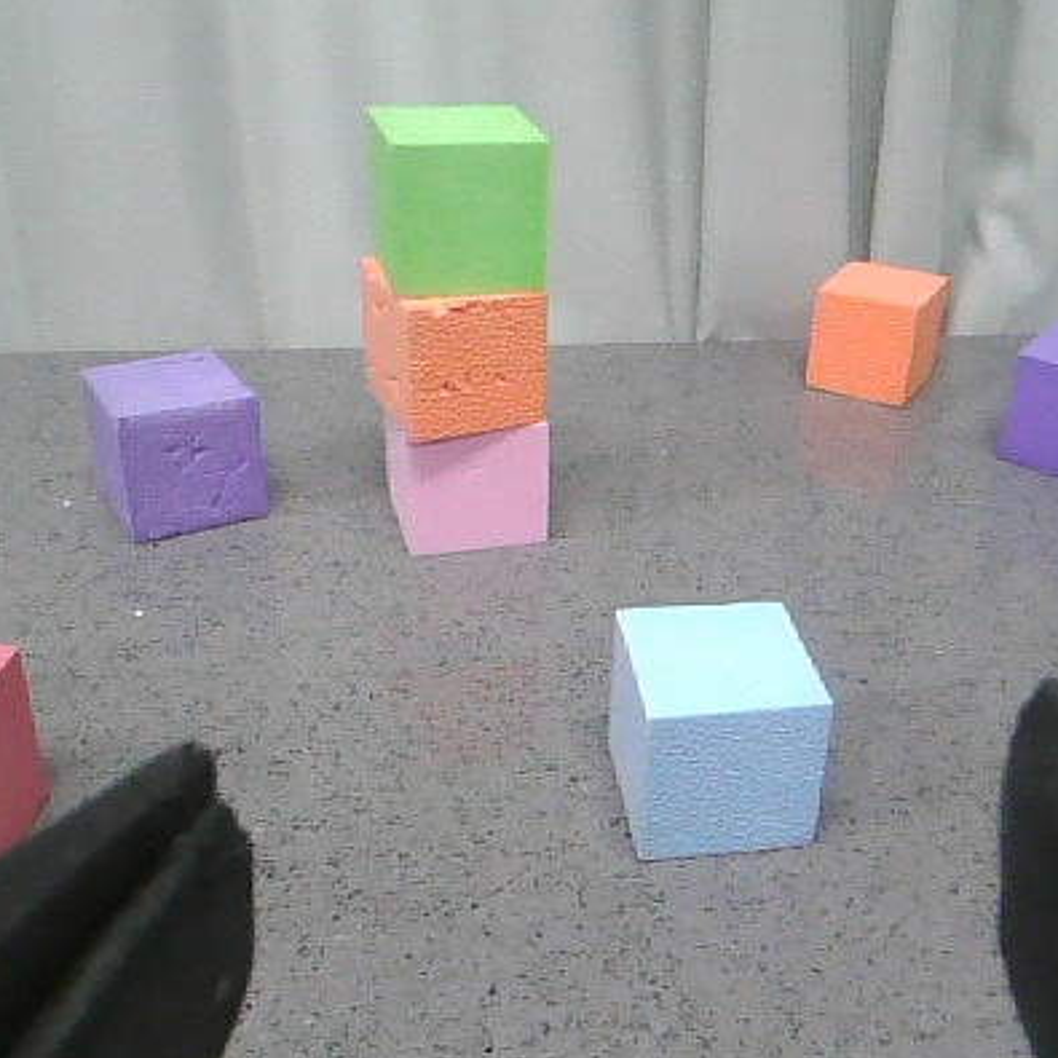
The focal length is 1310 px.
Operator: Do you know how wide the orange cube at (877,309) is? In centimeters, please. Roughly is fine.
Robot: ~7 centimeters.
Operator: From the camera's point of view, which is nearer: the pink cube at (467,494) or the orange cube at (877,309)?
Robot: The pink cube.
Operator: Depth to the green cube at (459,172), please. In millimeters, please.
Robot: ~496 millimeters.
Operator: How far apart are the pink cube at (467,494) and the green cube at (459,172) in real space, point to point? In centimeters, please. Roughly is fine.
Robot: ~14 centimeters.
